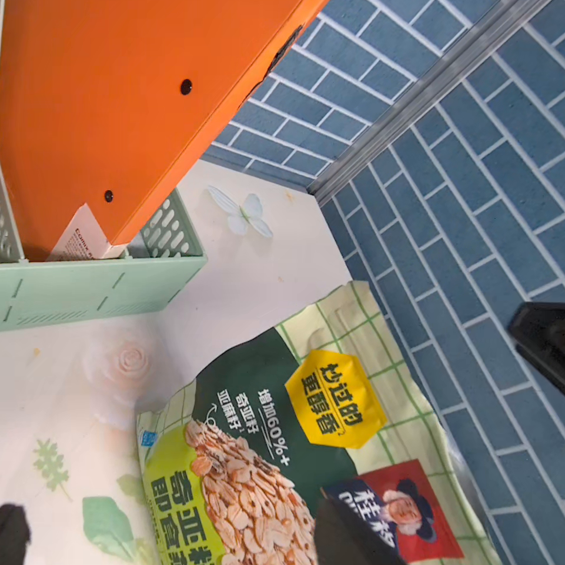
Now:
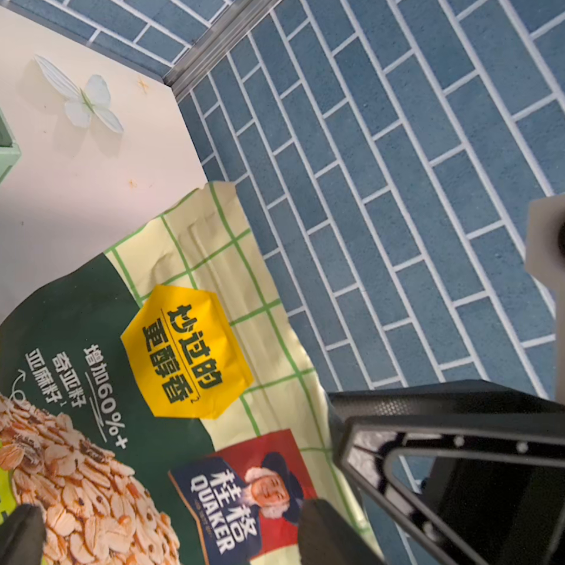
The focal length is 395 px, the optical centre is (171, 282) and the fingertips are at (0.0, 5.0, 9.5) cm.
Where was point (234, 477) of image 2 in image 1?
[374, 496]
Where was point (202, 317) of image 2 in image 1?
[346, 372]
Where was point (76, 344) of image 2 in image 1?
[252, 388]
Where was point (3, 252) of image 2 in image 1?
[184, 328]
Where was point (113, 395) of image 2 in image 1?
[279, 425]
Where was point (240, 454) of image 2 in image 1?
[378, 478]
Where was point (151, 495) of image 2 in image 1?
[307, 504]
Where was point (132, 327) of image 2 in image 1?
[293, 378]
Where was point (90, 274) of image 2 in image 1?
[263, 341]
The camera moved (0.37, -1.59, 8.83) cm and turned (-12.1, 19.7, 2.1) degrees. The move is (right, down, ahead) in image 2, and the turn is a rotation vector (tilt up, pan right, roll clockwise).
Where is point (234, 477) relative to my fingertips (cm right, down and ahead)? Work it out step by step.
Match in image 1: (374, 496)
Lens distortion: small
Without the rotation = (374, 496) rotated by (12.1, -19.7, -2.1) degrees = (219, 378)
Shift in y = 378 − 477 = -99 px
Pixels from centre = 378 − 282 = 96 px
Depth = (focal length × move down − pixels from centre × move ahead) ÷ shift = (395 × (-1.59) − 96 × 8.83) ÷ (-99) = (-628.05 − 847.68) ÷ (-99) = -1475.73 ÷ (-99) = 14.9 cm
Right of the camera ≈ 2.4 cm
Down from the camera ≈ 6.8 cm
Offset = (right, down, depth) − fingertips = (2.4, 6.8, 14.9) − (0.0, 5.0, 9.5) = (2.4, 1.8, 5.4) cm
Between the fingers? no
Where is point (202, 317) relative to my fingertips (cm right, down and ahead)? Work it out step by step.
Match in image 1: (346, 372)
Lens distortion: small, but non-square pixels can throw off triangulation
Depth by eye ≈ 14.2 cm
Right of the camera = (x − centre x) × depth ÷ focal length = (202 − 171) × 14.2 ÷ 395 = 1.1 cm
Down from the camera = (y − centre y) × depth ÷ focal length = (317 − 282) × 14.2 ÷ 395 = 1.3 cm
Offset = (right, down, depth) − fingertips = (1.1, 1.3, 14.2) − (0.0, 5.0, 9.5) = (1.1, -3.7, 4.7) cm
Between the fingers? no
